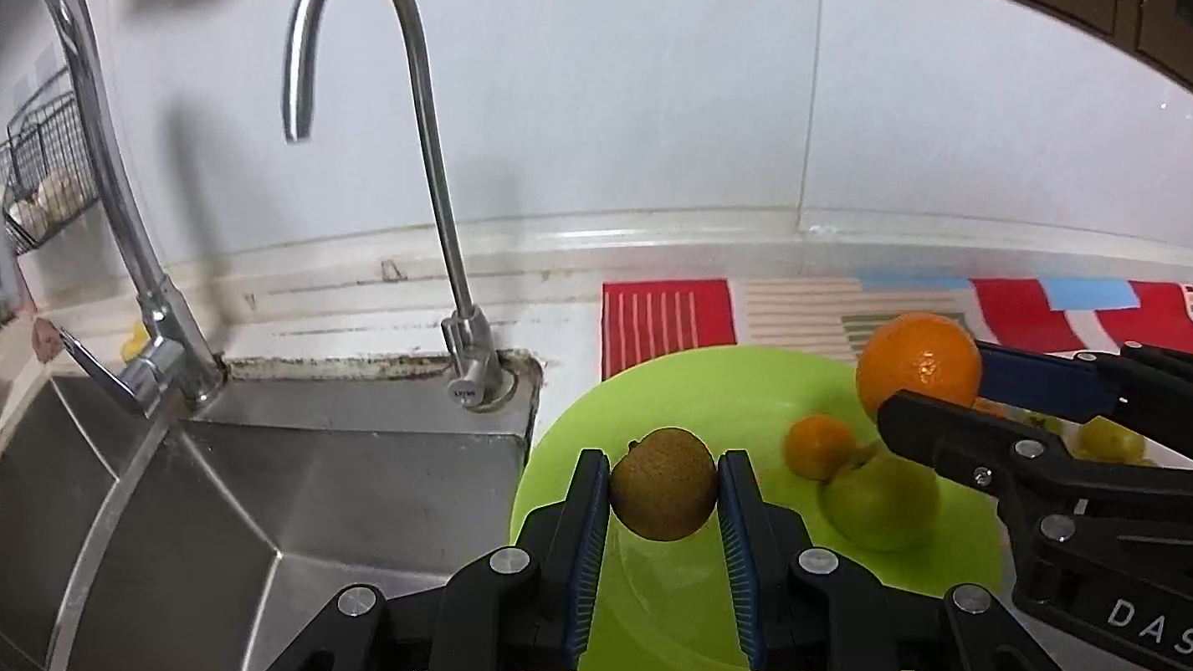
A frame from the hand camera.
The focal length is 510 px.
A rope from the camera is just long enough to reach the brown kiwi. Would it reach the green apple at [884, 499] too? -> no
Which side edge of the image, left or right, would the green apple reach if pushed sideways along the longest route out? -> left
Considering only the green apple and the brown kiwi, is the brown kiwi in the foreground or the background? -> the foreground
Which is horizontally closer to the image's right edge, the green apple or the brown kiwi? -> the green apple
